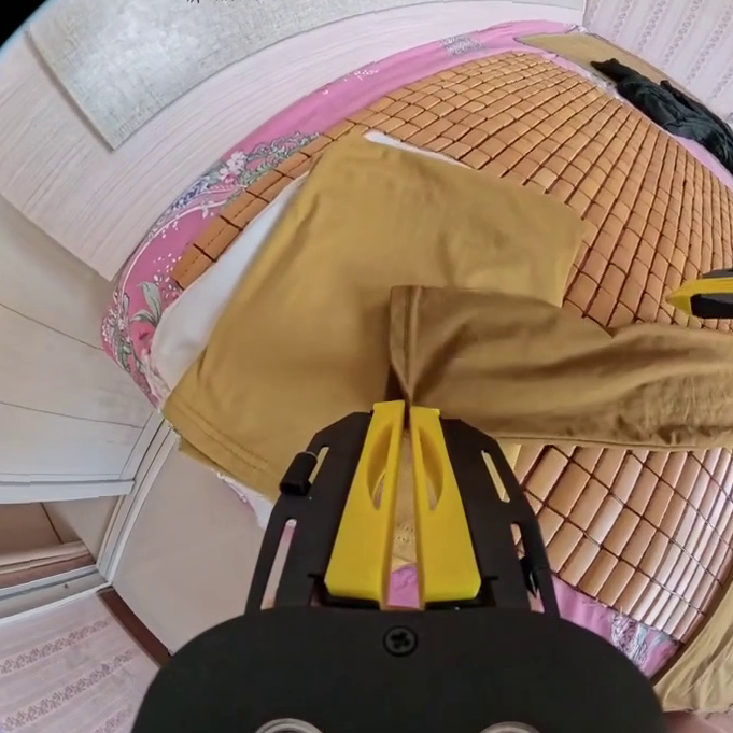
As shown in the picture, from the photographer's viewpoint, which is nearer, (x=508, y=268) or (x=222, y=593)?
(x=508, y=268)

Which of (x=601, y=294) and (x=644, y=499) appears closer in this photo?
(x=644, y=499)

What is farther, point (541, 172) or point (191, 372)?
point (541, 172)

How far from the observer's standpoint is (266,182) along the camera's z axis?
1.215 feet

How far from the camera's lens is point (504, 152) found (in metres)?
0.352

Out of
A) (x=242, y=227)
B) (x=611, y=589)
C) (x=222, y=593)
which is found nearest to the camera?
(x=611, y=589)

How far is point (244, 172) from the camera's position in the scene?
1.286ft

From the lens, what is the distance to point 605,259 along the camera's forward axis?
291mm

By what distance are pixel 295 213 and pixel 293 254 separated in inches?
1.84

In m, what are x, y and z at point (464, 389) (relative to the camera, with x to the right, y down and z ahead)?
(0.079, 0.017, 0.238)

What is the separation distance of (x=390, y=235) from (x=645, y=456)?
1.142 feet

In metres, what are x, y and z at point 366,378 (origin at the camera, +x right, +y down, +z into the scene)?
(0.000, 0.009, 0.246)

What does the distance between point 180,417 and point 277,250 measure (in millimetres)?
175

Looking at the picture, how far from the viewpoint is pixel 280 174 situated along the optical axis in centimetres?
37.1

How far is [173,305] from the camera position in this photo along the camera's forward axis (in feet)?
0.936

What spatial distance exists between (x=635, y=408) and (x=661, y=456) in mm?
74

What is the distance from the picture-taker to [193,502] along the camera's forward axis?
963mm

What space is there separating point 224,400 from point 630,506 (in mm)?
405

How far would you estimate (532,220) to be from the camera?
251 millimetres

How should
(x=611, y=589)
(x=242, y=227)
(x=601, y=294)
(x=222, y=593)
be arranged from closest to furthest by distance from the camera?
1. (x=611, y=589)
2. (x=601, y=294)
3. (x=242, y=227)
4. (x=222, y=593)

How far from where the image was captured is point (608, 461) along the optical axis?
8.91 inches

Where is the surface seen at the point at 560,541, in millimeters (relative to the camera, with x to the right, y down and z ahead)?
(177, 161, 213)

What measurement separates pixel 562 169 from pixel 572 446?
398mm
